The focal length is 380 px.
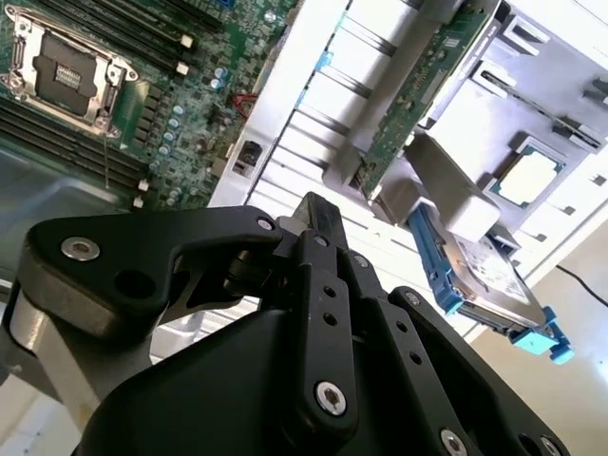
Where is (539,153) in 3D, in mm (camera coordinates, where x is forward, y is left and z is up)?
(347, -220, 69)

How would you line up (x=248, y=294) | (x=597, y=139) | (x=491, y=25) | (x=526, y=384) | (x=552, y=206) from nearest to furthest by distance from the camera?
(x=248, y=294) < (x=491, y=25) < (x=597, y=139) < (x=552, y=206) < (x=526, y=384)

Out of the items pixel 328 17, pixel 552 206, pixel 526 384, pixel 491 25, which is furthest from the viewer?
pixel 526 384

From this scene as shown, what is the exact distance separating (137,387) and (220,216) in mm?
55

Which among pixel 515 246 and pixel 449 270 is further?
pixel 515 246

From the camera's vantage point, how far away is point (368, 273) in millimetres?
121

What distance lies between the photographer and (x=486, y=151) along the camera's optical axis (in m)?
0.359

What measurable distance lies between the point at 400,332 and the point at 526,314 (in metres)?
0.248

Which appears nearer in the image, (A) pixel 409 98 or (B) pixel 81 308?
(B) pixel 81 308

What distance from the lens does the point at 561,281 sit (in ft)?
5.419

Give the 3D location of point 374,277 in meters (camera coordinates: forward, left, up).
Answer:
(0.120, -0.023, -0.016)

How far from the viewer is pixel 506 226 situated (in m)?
0.400

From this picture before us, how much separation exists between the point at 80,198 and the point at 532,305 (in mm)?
406

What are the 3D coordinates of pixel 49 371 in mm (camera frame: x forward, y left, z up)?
(68, 46, -26)

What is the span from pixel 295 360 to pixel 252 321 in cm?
1.7

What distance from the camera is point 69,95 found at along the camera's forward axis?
1.039 ft

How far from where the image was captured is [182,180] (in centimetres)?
36.0

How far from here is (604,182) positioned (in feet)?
1.258

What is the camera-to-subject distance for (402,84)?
320 millimetres

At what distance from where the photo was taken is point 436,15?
0.290 m

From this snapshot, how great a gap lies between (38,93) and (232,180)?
9.43 inches

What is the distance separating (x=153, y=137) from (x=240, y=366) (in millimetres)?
313

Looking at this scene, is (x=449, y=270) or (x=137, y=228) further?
(x=449, y=270)
